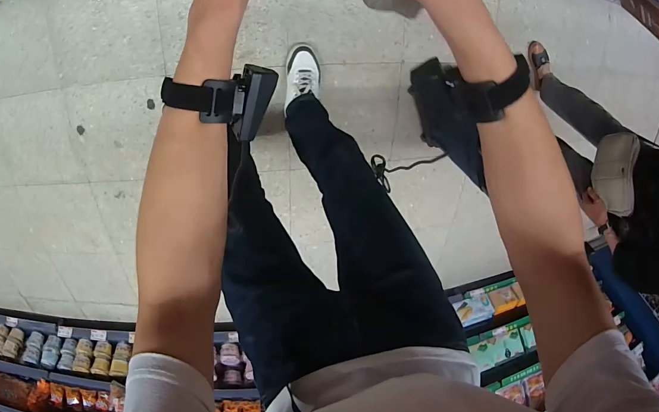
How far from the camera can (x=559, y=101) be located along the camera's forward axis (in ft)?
3.903

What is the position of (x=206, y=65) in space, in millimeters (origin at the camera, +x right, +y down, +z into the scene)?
(-96, -109, 259)

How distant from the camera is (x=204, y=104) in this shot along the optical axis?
26.9 cm

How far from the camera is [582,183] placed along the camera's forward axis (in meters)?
0.943

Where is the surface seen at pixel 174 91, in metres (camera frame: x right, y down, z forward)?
(-0.127, -0.093, 0.272)

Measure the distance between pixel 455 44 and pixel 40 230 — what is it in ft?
5.601

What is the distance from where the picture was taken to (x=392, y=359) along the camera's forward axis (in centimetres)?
49.2

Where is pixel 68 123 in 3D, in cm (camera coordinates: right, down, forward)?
(-90.1, -25.8, 100.8)

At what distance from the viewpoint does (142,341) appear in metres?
0.248

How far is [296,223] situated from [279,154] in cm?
32.0

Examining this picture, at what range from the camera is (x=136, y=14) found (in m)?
0.850

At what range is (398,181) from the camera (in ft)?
5.008

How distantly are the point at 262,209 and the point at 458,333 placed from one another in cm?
47.7

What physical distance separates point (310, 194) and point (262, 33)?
609 mm

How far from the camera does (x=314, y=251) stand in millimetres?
1565

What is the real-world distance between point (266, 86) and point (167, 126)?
10.1cm

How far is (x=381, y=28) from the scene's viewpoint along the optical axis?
1045 millimetres
